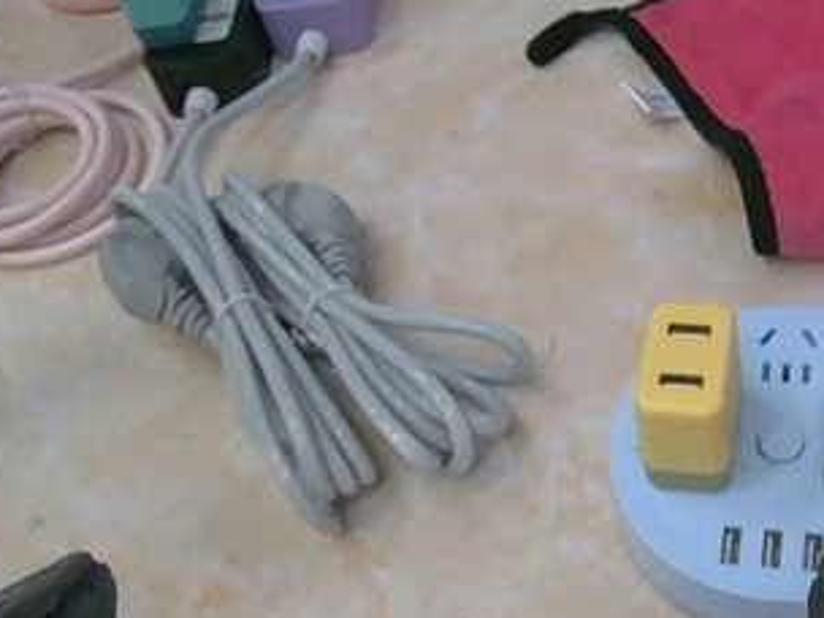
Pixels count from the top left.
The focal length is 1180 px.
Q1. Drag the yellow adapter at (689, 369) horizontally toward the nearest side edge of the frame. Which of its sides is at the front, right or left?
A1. right

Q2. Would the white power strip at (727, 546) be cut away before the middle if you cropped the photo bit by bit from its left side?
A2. no

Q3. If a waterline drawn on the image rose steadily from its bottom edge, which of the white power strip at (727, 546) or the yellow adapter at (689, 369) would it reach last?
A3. the yellow adapter

